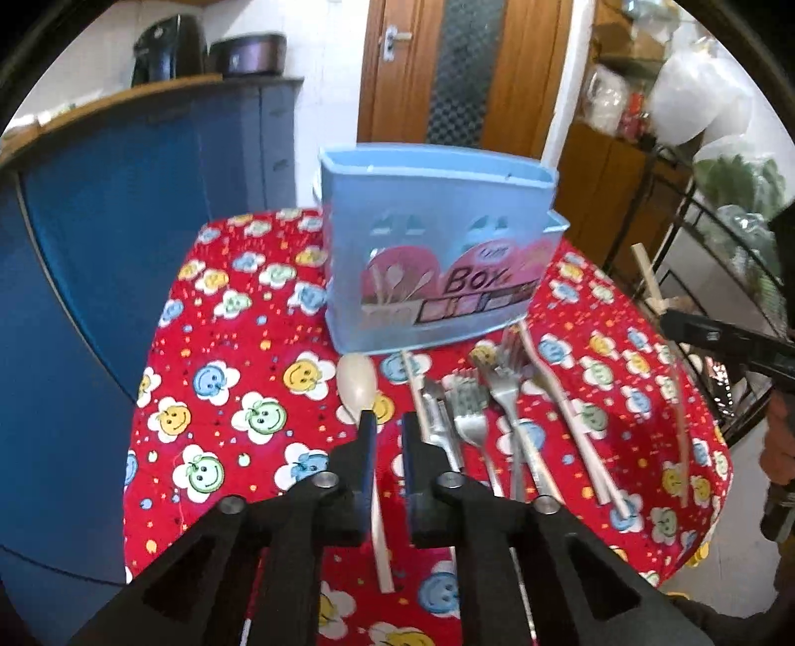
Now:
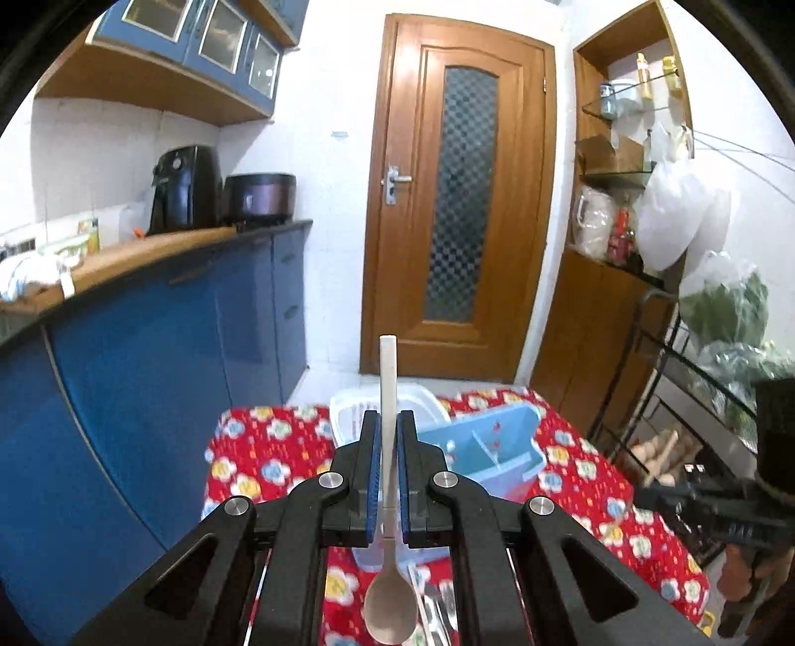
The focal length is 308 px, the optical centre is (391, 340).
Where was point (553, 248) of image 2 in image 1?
[561, 118]
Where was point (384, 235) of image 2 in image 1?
[380, 89]
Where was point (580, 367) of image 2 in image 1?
[584, 234]
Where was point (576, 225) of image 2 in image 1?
[587, 100]
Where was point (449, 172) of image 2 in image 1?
[453, 35]
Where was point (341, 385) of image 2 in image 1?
hidden
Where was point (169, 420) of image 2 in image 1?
[146, 262]
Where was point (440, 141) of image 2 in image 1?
[444, 6]
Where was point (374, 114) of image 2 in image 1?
out of view
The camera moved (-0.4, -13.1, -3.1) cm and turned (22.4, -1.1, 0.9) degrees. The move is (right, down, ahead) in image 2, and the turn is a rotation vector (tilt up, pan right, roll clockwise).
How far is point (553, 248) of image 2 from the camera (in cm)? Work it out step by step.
Same point in image 1: (561, 118)
Lens distortion: too large to triangulate
Estimated depth ≈ 133.8 cm
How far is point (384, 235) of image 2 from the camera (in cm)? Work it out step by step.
Same point in image 1: (380, 89)
Lens distortion: too large to triangulate
Estimated depth ≈ 134.9 cm
